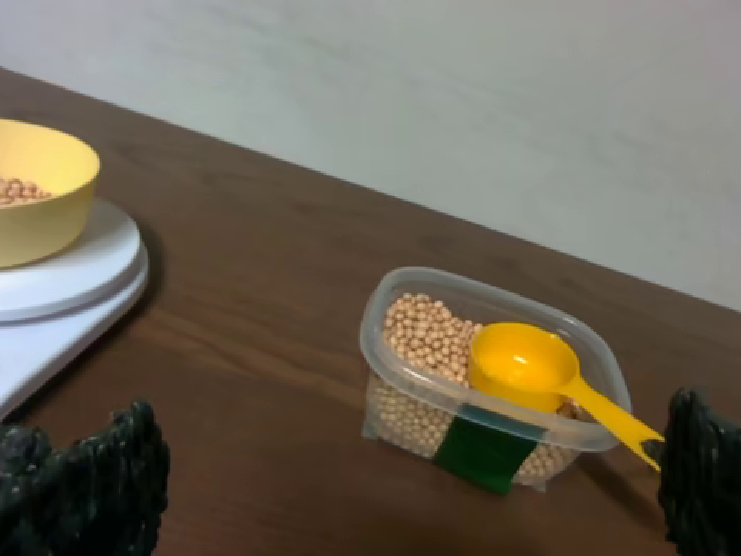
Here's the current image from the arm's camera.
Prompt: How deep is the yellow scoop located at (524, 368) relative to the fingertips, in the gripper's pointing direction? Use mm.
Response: Roughly 184 mm.

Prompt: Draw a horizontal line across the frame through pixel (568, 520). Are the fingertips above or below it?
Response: The fingertips appear above pixel (568, 520) in the frame.

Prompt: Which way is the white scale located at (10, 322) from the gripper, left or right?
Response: For the white scale located at (10, 322), it's left.

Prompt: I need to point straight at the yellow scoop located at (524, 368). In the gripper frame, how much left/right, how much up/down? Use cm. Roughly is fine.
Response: It's 7 cm right and 11 cm down.

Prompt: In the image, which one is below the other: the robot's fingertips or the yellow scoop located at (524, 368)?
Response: In the image, the robot's fingertips are below the yellow scoop located at (524, 368).

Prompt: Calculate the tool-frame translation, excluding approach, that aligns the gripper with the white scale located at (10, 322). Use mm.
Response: Go 213 mm left and 62 mm down.

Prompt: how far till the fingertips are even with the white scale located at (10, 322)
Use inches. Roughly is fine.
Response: Around 6 in to go.

